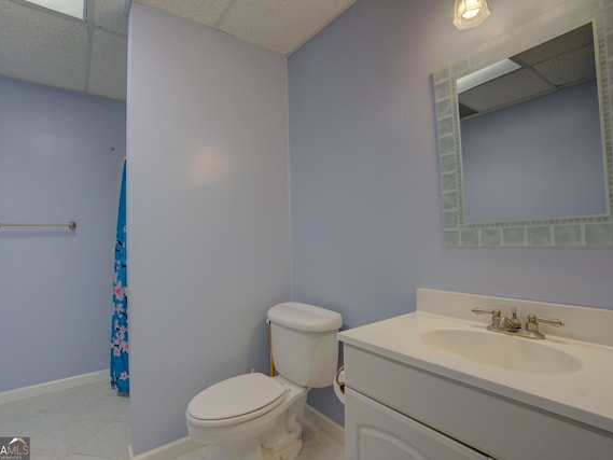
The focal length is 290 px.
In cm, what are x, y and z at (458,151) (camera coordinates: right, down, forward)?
(59, -31, 112)

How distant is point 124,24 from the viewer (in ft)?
5.37

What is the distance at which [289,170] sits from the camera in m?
2.01

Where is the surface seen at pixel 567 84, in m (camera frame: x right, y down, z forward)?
(0.80, -0.45, 0.88)

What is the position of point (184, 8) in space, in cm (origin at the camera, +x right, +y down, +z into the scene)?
(-66, -120, 155)

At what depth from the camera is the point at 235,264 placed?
69.6 inches

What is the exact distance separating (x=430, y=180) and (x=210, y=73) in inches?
55.8

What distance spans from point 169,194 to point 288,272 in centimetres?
89

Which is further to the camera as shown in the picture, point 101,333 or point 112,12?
point 101,333

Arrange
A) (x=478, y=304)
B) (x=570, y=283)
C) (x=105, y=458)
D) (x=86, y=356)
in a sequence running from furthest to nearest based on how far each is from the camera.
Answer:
(x=86, y=356) → (x=105, y=458) → (x=478, y=304) → (x=570, y=283)

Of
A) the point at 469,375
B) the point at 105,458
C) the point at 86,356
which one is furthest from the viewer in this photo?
the point at 86,356

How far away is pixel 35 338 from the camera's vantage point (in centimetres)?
214

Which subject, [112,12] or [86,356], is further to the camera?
[86,356]

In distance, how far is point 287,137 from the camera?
2.01m

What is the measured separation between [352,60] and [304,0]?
39 centimetres

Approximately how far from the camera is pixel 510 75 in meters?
1.00

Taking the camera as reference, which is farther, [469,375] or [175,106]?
[175,106]

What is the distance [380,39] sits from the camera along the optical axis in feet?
4.59

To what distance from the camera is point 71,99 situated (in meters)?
2.30

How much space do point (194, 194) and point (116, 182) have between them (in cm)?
129

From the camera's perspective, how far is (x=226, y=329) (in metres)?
1.72

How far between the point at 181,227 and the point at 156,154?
0.41 metres

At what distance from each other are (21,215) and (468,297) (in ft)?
9.64
